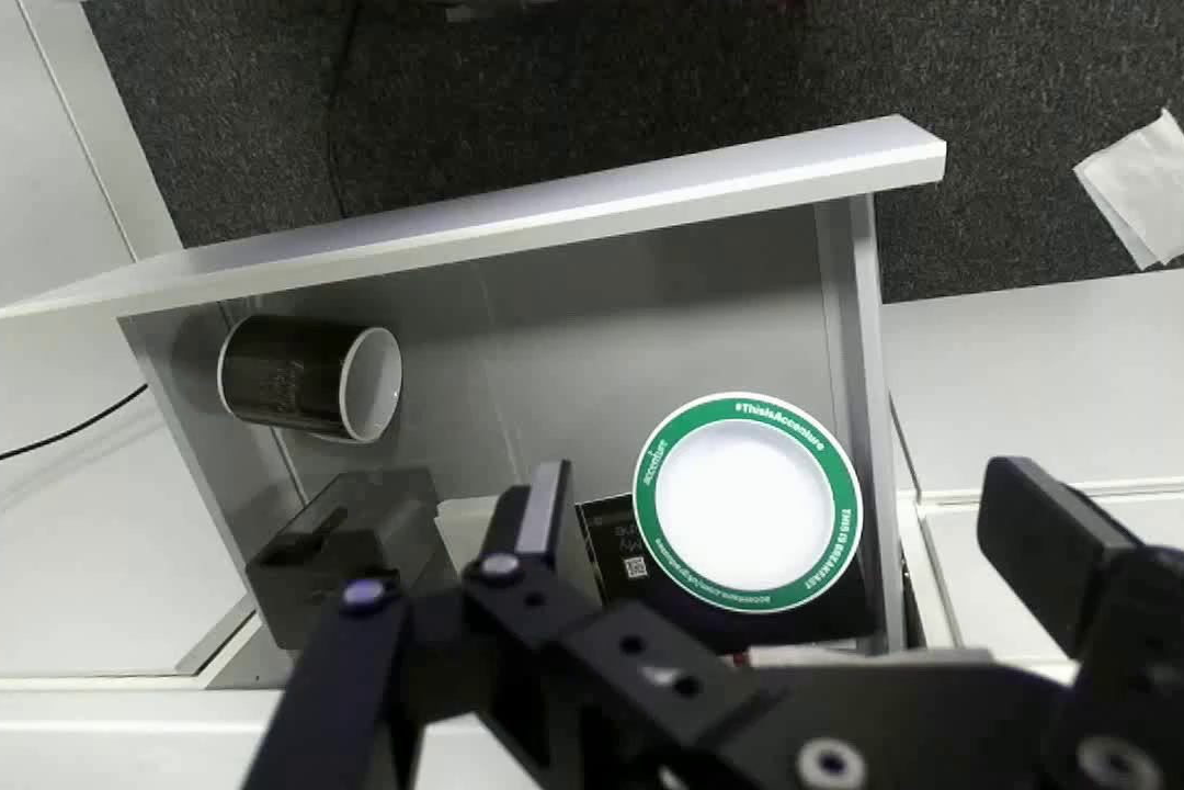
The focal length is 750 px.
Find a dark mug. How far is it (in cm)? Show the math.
Position in the image: (307, 377)
Endpoints: (301, 431), (318, 319)
Span in pixels = √((318 - 301)² + (431 - 319)²) = 113 px
Real span ≈ 8.3 cm
Depth = focal length · real span / span in pixels = 750 · 8.3 / 113 = 55.1 cm
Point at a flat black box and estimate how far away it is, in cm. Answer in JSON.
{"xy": [638, 548], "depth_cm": 61.8}
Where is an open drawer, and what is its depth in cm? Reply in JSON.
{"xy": [647, 307], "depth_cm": 54.9}
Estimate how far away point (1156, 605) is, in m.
0.107
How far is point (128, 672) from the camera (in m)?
0.659
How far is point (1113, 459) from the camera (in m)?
0.632
